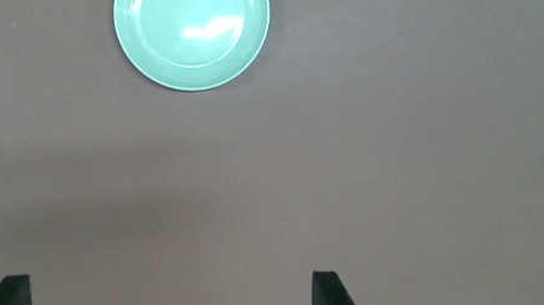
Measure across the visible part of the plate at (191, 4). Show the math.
Physical span ≈ 19.7 cm
Opposite edges: (113, 12), (268, 12)
Span in pixels = 268 − 113 = 155 px
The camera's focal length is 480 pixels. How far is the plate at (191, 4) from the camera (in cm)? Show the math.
Depth = focal length × physical span / span in pixels = 480 × 19.7 / 155 = 61.0 cm
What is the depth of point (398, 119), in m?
0.63
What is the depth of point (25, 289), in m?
0.15
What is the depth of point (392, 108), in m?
0.63
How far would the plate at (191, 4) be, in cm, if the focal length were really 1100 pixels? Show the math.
Depth = focal length × physical span / span in pixels = 1100 × 19.7 / 155 = 139.8 cm
